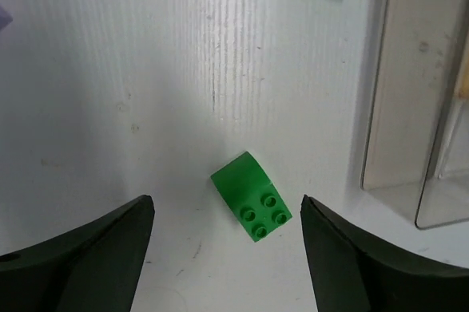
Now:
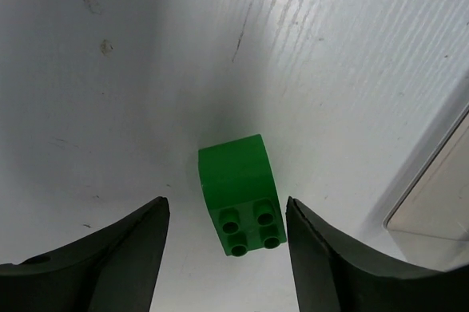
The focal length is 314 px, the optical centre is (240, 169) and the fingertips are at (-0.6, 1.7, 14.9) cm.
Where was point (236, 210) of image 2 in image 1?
[250, 206]
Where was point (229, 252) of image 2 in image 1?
[258, 235]
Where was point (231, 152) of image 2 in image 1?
[232, 168]
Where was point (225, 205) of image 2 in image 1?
[242, 201]
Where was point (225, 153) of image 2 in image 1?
[229, 170]
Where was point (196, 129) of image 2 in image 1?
[205, 162]
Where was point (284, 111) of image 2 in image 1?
[257, 130]
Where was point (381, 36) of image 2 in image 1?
[298, 64]
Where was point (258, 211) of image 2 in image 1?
[264, 198]
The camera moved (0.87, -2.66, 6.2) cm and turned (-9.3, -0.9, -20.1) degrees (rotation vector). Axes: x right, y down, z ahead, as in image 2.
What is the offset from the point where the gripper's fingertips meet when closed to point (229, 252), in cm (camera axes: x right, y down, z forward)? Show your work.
Match in image 1: (258, 235)
Lens distortion: small
Without the rotation = (258, 235) rotated by (9.3, 0.9, 20.1) degrees = (248, 187)
Shift in y = 187 - 252 = -65 px
Pixels from centre = 187 - 169 = 18 px
Depth = (focal length × move down - pixels from centre × move ahead) / shift = (314 × (-2.66) - 18 × 6.2) / (-65) = (-835.24 - 111.6) / (-65) = -946.84 / (-65) = 14.6 cm
Right of the camera = (x - centre x) × depth / focal length = (229 - 240) × 14.6 / 314 = -0.5 cm
Down from the camera = (y - centre y) × depth / focal length = (252 - 169) × 14.6 / 314 = 3.9 cm
Offset = (right, down, depth) - fingertips = (-0.5, 3.9, 14.6) - (-0.6, 1.7, 14.9) = (0.1, 2.2, -0.3) cm
Between the fingers? maybe
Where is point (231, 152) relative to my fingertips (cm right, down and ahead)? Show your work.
Match in image 1: (232, 168)
Lens distortion: small
Without the rotation = (232, 168) rotated by (9.3, 0.9, 20.1) degrees = (247, 116)
Shift in y = 116 - 152 = -36 px
Pixels from centre = 116 - 169 = -53 px
Depth = (focal length × move down - pixels from centre × move ahead) / shift = (314 × (-2.66) - (-53) × 6.2) / (-36) = (-835.24 - (-328.6)) / (-36) = -506.64 / (-36) = 14.1 cm
Right of the camera = (x - centre x) × depth / focal length = (231 - 240) × 14.1 / 314 = -0.4 cm
Down from the camera = (y - centre y) × depth / focal length = (152 - 169) × 14.1 / 314 = -0.8 cm
Offset = (right, down, depth) - fingertips = (-0.4, -0.8, 14.1) - (-0.6, 1.7, 14.9) = (0.2, -2.5, -0.8) cm
Between the fingers? no
